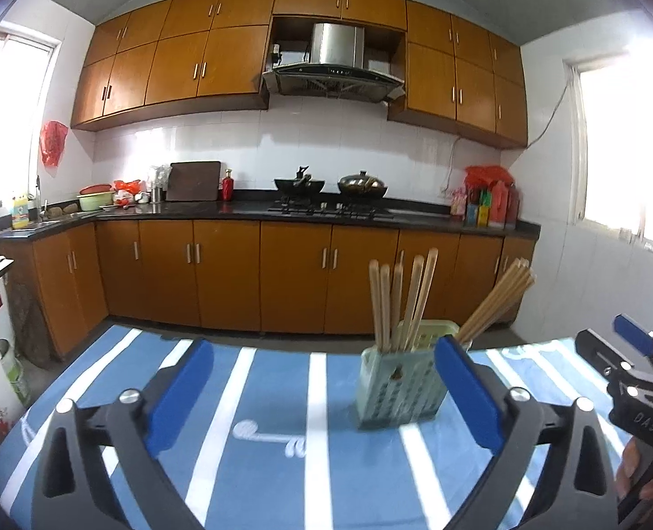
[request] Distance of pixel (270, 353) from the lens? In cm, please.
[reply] Roughly 47.8 centimetres.
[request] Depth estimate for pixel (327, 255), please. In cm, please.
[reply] Roughly 145.7 centimetres.
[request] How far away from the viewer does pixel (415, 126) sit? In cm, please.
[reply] Roughly 181.5 centimetres.
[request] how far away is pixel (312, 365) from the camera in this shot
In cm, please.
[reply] Roughly 46.0 centimetres.
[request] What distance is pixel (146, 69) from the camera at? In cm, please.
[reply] Roughly 115.5 centimetres.
